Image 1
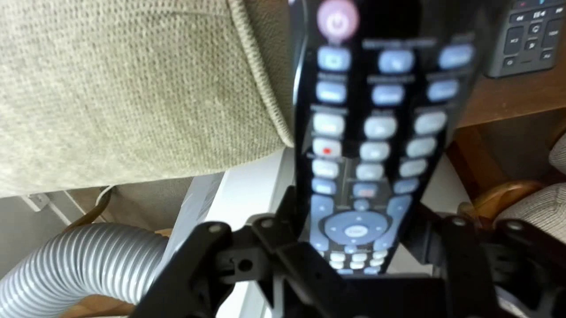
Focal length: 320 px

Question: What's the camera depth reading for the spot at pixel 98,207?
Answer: 157.6 centimeters

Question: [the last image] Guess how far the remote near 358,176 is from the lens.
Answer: 10.9 centimeters

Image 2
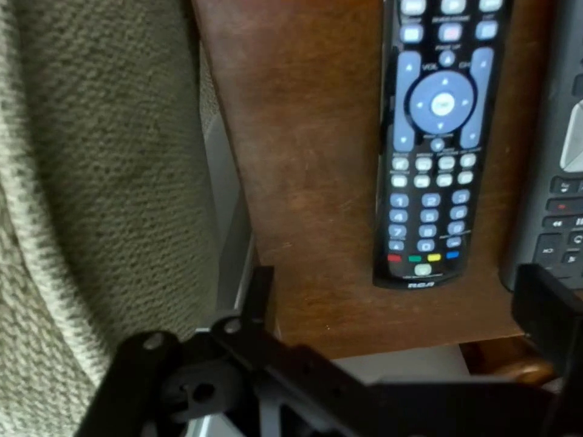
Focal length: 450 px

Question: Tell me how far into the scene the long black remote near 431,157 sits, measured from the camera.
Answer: 18.7 centimeters

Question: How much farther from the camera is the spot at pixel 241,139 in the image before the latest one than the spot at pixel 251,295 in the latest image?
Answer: 9.2 centimeters

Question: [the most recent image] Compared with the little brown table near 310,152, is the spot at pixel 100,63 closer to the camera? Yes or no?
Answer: yes

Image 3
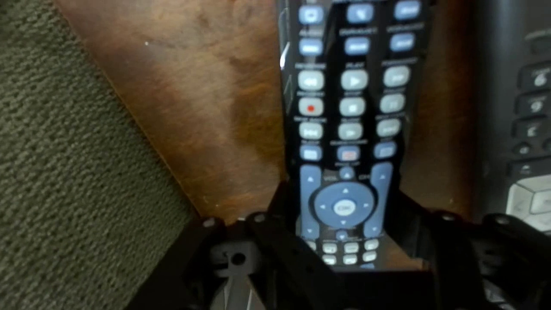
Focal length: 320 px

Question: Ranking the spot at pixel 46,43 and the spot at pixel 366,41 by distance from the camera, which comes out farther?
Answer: the spot at pixel 46,43

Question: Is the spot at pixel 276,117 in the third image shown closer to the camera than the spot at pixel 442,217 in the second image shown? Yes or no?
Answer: yes

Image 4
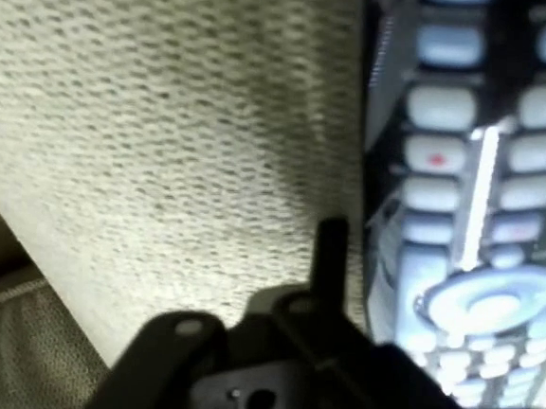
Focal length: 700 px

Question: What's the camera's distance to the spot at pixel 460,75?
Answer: 10.3 centimeters

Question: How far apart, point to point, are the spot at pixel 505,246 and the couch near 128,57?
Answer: 7.9 centimeters

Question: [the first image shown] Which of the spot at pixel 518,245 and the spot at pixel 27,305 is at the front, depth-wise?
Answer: the spot at pixel 518,245

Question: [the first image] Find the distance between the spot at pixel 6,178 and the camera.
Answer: 26.6 centimeters

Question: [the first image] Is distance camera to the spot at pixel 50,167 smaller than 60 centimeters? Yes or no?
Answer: yes

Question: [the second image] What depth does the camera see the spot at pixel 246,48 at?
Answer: 19.2 centimeters

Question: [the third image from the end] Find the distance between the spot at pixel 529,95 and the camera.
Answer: 20.0 centimeters

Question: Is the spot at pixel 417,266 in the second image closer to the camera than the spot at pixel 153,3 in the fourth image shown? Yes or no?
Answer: no

